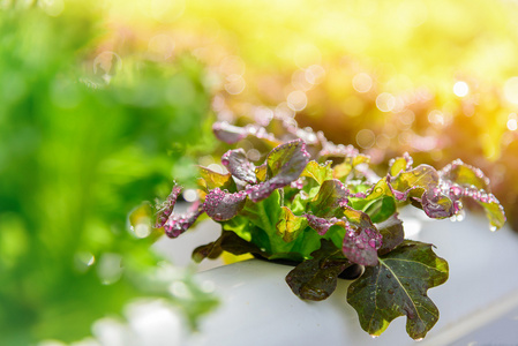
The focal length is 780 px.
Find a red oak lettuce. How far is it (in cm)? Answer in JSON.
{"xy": [331, 219], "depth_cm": 41.6}
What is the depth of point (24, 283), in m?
0.27
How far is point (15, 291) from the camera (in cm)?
27.4
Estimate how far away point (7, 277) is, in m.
0.27
